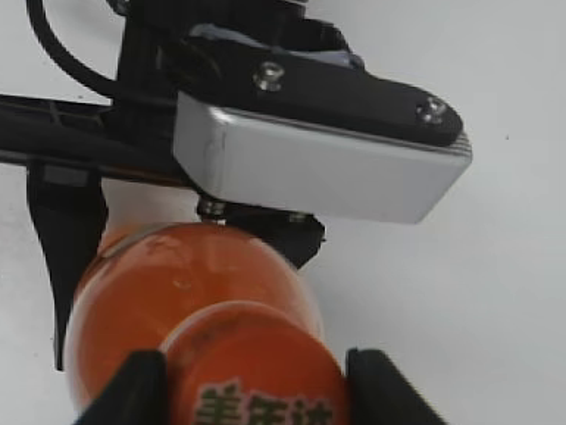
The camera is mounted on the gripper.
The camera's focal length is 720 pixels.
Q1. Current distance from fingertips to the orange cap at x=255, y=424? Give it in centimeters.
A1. 1.7 centimeters

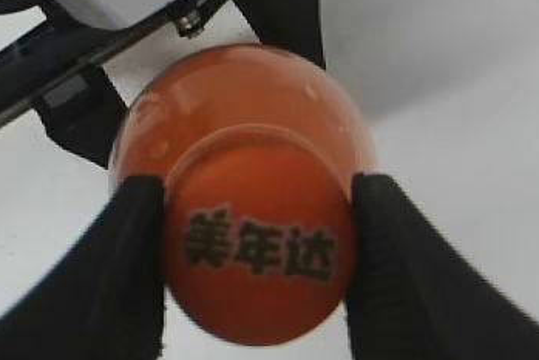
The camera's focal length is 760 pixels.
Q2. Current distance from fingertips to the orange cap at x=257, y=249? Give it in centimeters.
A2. 1.8 centimeters

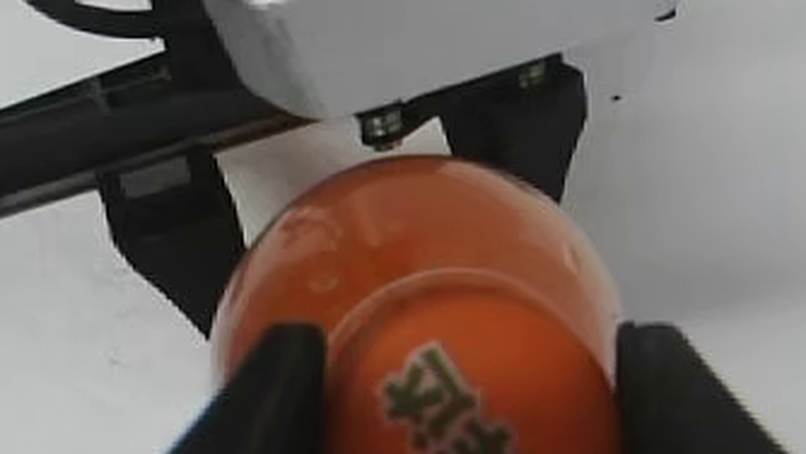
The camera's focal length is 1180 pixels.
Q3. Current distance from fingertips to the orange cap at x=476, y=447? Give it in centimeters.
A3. 1.1 centimeters

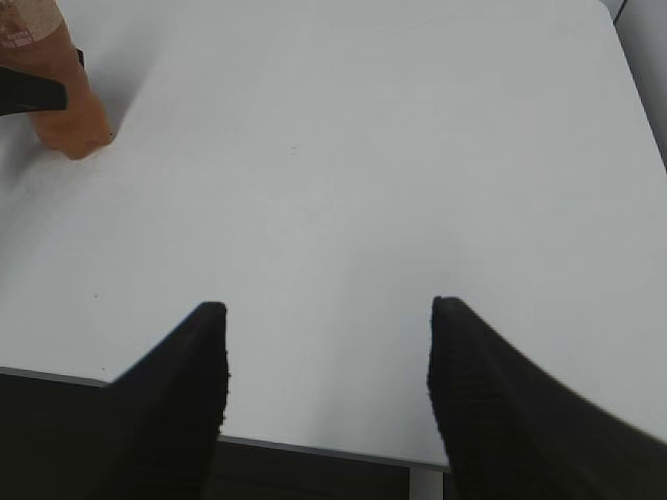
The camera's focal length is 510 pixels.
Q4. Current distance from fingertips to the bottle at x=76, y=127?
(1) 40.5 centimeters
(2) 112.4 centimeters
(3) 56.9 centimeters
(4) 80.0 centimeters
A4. 1

